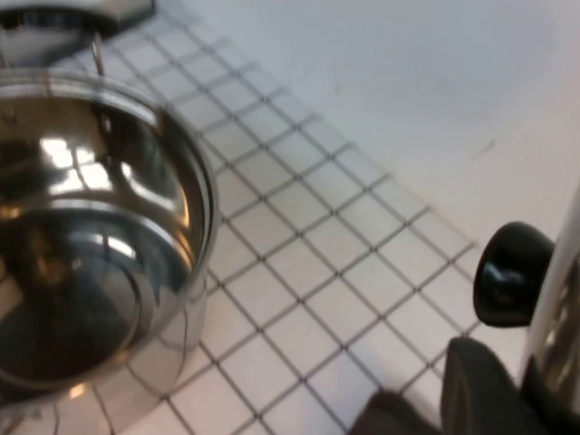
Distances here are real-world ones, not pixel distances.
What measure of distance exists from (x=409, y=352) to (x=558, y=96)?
0.203m

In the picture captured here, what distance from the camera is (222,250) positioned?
17.56 inches

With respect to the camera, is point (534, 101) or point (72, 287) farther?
point (72, 287)

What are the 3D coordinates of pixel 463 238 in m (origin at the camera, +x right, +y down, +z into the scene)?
(0.150, 0.008, 0.475)

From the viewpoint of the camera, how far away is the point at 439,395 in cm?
39.4

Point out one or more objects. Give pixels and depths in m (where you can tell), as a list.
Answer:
- knob (512,275): 0.162 m
- lid (565,300)

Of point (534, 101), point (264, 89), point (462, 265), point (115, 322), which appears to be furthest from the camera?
point (264, 89)

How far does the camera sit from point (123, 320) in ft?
1.318

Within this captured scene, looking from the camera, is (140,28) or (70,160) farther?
(140,28)

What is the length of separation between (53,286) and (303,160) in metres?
0.238

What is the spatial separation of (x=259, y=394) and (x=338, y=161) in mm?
231

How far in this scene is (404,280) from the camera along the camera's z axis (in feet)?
1.467

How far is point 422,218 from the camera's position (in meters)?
0.483

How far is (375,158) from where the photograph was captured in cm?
51.4

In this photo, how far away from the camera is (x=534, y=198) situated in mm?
404

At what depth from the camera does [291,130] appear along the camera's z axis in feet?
1.743

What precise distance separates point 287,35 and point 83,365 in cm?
33.5

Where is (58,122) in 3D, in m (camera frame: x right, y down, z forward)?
(-0.160, -0.075, 0.386)
